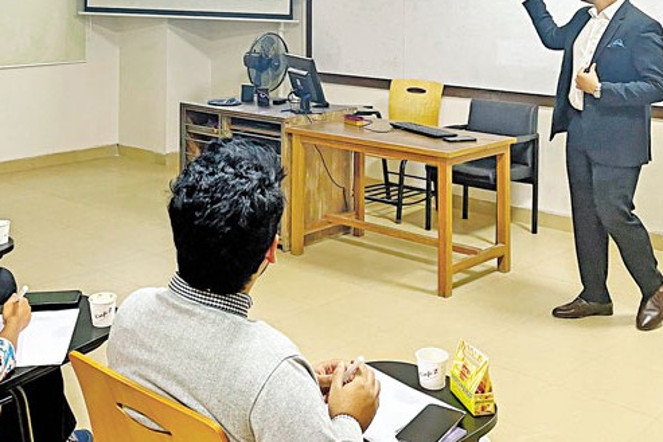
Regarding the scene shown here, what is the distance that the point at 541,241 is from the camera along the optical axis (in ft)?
18.4

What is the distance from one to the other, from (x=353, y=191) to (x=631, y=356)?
2.10 m

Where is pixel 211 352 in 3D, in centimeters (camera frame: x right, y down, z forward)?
(-18, 20, 154)

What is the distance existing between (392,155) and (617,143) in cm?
109

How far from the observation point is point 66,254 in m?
5.07

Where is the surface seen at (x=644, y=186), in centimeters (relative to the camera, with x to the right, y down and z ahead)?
(168, -19, 548)

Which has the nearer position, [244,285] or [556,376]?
[244,285]

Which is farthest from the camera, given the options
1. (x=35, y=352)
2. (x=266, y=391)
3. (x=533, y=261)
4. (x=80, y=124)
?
(x=80, y=124)

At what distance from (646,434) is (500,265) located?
1.83 meters

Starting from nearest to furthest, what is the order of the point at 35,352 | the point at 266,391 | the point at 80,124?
the point at 266,391 → the point at 35,352 → the point at 80,124

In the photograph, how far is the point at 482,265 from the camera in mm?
5103

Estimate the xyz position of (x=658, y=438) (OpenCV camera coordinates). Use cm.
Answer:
(101, 67, 317)

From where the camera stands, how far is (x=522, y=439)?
3.12 metres

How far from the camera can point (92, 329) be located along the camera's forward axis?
2.22 metres

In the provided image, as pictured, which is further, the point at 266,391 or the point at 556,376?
the point at 556,376

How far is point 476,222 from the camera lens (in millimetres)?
5944

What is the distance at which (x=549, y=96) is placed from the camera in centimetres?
572

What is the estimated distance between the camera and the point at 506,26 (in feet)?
19.0

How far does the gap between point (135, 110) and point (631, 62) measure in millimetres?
4549

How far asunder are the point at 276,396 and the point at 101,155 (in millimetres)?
6510

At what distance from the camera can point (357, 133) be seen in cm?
493

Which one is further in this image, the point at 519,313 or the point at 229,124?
the point at 229,124

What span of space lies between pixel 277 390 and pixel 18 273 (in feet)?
11.6
